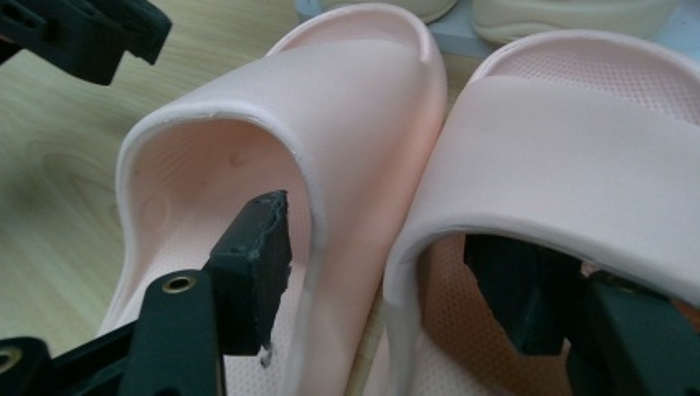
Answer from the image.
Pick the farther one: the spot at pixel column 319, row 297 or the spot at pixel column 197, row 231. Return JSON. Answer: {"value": "spot at pixel column 197, row 231"}
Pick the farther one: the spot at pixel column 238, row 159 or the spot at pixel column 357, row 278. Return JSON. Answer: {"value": "spot at pixel column 238, row 159"}
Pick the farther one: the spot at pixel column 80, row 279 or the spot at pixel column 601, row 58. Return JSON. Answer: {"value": "spot at pixel column 80, row 279"}
